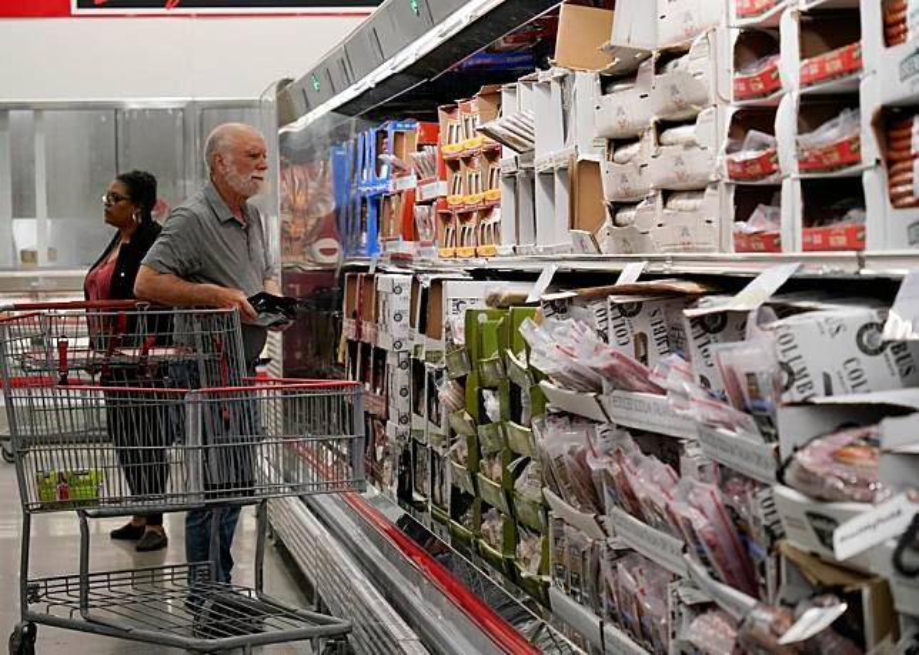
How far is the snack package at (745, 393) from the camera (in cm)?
195.4
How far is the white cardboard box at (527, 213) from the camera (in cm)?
419.5
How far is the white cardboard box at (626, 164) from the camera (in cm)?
316.8
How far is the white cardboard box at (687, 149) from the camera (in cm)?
275.0
